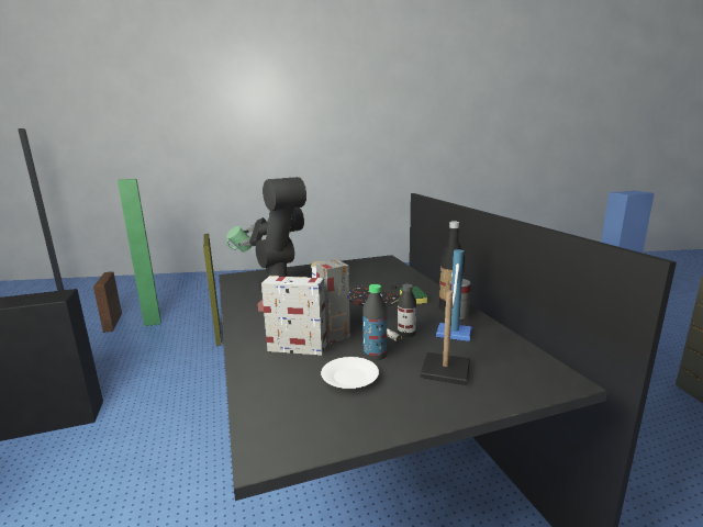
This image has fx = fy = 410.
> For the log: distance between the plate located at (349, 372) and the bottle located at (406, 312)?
26.7 cm or so.
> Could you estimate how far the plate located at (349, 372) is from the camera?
I'd say 104.4 cm.
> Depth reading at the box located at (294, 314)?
About 111.4 cm from the camera.
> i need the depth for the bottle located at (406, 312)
Its depth is about 120.5 cm.
